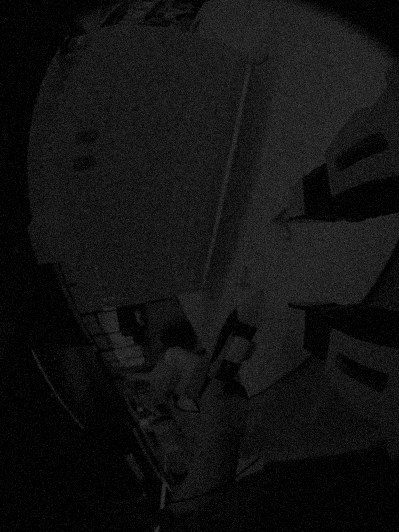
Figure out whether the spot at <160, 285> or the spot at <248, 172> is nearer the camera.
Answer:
spot at <248, 172>
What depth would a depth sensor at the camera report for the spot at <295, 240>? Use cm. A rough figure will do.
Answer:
26
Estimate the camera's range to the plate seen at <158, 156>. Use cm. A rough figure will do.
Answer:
29
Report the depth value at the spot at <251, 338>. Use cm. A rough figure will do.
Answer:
20
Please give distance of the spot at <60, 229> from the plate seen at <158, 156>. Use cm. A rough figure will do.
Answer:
24
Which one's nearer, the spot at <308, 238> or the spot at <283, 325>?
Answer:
spot at <308, 238>
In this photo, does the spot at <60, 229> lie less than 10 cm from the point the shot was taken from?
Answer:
No.
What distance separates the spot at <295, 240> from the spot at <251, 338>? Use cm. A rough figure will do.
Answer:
17
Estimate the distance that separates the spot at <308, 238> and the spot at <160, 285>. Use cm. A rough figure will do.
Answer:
38
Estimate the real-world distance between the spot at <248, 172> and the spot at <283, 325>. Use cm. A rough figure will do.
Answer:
31
